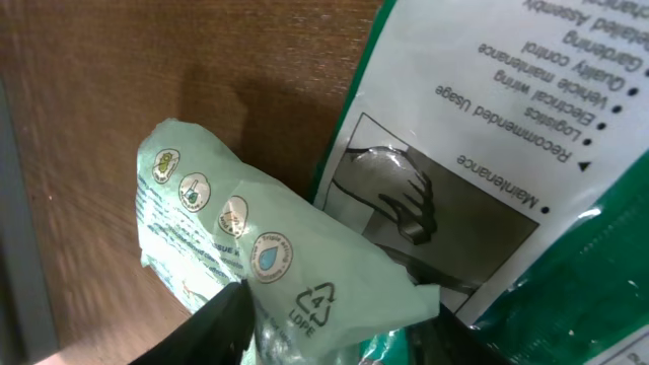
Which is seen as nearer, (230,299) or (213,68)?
(230,299)

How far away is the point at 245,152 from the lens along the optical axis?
139 mm

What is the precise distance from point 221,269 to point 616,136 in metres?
0.10

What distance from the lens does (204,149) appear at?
0.11 m

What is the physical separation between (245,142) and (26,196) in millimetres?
313

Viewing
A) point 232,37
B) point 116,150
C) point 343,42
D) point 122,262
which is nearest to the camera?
point 343,42

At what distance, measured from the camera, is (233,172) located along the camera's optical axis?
10.0 centimetres

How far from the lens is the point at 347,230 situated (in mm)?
86

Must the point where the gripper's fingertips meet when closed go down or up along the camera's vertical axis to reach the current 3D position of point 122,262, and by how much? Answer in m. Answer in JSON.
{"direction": "down", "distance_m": 0.021}

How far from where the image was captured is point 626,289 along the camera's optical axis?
67mm

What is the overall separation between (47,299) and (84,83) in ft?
0.86

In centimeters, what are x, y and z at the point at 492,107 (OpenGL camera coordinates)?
(3.8, 1.6, -7.3)

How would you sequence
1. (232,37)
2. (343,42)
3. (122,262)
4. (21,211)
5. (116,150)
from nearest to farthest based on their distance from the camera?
(343,42) → (232,37) → (116,150) → (122,262) → (21,211)

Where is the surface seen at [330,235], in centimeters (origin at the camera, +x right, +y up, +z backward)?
(0.2, -1.4, -8.4)

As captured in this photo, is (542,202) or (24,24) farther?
(24,24)

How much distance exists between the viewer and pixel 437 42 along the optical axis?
7.7cm

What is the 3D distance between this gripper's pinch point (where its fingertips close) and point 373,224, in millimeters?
27

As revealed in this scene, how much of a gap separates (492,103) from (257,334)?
0.08m

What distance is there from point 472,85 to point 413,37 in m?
0.02

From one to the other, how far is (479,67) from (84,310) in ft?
1.17

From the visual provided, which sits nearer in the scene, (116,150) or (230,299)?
(230,299)

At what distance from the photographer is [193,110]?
0.501 ft

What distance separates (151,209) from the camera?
0.368 feet

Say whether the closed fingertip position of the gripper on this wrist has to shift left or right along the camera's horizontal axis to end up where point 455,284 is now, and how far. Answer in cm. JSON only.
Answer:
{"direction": "right", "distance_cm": 3.6}

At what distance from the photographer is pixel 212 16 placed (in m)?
0.14

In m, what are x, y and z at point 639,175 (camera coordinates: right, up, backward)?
(0.060, 0.001, -0.061)

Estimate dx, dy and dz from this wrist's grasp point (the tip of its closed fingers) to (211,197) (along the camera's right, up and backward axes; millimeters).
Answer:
(-32, 30, -2)
